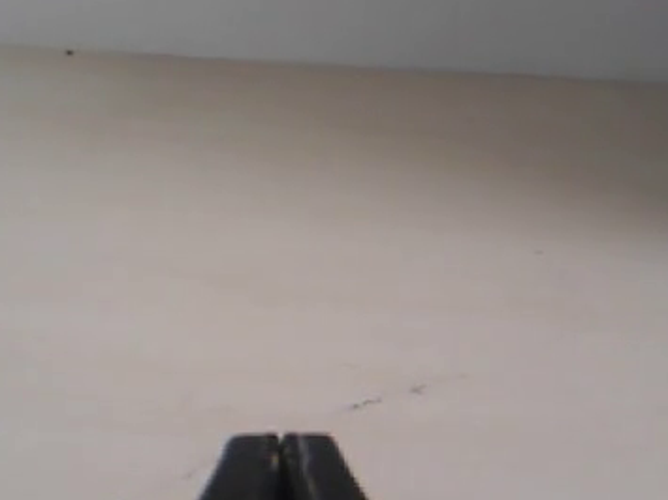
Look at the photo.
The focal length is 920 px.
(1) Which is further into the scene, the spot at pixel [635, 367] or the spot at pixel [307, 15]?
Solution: The spot at pixel [307, 15] is more distant.
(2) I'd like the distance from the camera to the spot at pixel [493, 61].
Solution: It's about 665mm away.
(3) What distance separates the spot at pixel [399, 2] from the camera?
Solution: 646mm.
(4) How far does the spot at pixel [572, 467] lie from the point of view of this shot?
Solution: I'd estimate 359mm.
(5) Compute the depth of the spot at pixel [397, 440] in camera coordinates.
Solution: It's roughly 366mm from the lens.
